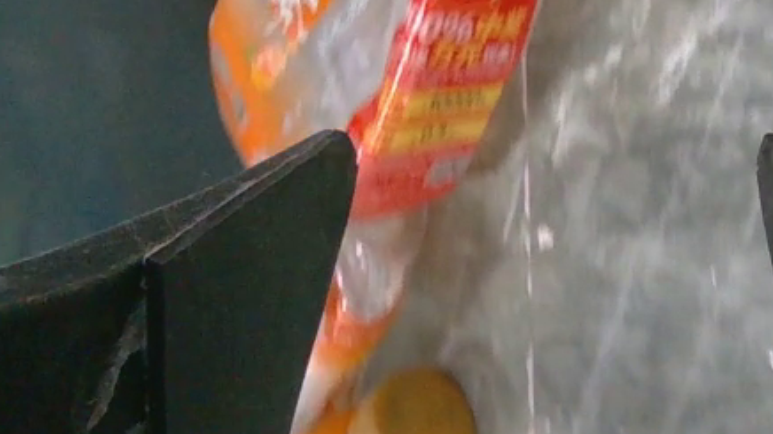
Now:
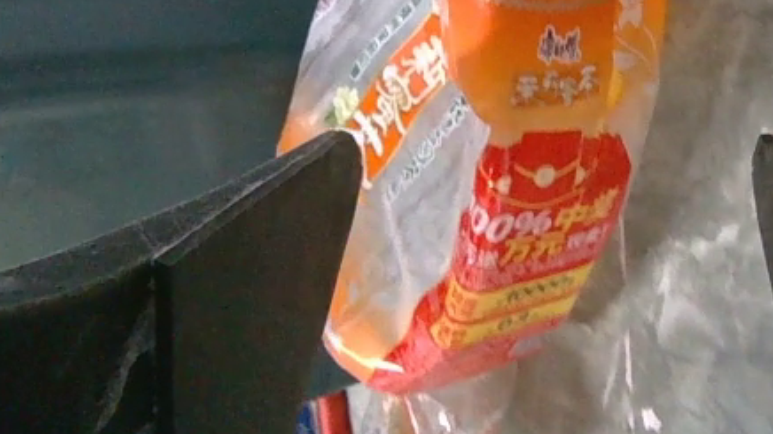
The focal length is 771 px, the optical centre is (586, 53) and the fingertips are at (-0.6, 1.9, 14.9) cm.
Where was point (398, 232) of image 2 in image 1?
[332, 69]
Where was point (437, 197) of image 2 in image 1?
[370, 31]
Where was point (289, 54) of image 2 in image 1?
out of view
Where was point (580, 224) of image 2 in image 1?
[494, 39]
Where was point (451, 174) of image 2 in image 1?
[384, 8]
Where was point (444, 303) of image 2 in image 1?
[375, 112]
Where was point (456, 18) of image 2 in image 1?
out of view
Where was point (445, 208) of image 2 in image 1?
[379, 35]
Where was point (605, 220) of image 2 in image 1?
[514, 41]
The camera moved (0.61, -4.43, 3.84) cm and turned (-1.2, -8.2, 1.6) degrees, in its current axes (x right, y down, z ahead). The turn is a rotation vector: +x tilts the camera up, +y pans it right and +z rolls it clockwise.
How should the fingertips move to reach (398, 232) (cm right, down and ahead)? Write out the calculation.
Match in image 1: (332, 69)
Lens distortion: small
Without the rotation = (332, 69) rotated by (1.2, 8.2, -1.6) degrees = (450, 58)
Parallax in y = 58 - 232 = -174 px
Pixels from centre = 58 - 53 = 5 px
Depth = (focal length × move down - pixels from centre × move ahead) / parallax = (771 × (-4.43) - 5 × 3.84) / (-174) = (-3415.53 - 19.2) / (-174) = -3434.73 / (-174) = 19.7 cm
Right of the camera = (x - centre x) × depth / focal length = (398 - 586) × 19.7 / 771 = -4.8 cm
Down from the camera = (y - centre y) × depth / focal length = (232 - 53) × 19.7 / 771 = 4.6 cm
From the fingertips = (right, down, depth) - fingertips = (-4.8, 4.6, 19.7) - (-0.6, 1.9, 14.9) = (-4.2, 2.7, 4.8) cm
Is that point where the fingertips would close? no
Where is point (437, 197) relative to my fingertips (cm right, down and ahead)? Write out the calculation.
Match in image 1: (370, 31)
Lens distortion: small
Without the rotation = (370, 31) rotated by (1.2, 8.2, -1.6) degrees = (484, 20)
Parallax in y = 20 - 197 = -177 px
Pixels from centre = 20 - 53 = -33 px
Depth = (focal length × move down - pixels from centre × move ahead) / parallax = (771 × (-4.43) - (-33) × 3.84) / (-177) = (-3415.53 - (-126.72)) / (-177) = -3288.81 / (-177) = 18.6 cm
Right of the camera = (x - centre x) × depth / focal length = (437 - 586) × 18.6 / 771 = -3.6 cm
Down from the camera = (y - centre y) × depth / focal length = (197 - 53) × 18.6 / 771 = 3.5 cm
From the fingertips = (right, down, depth) - fingertips = (-3.6, 3.5, 18.6) - (-0.6, 1.9, 14.9) = (-3.0, 1.6, 3.7) cm
Is that point where the fingertips would close? no
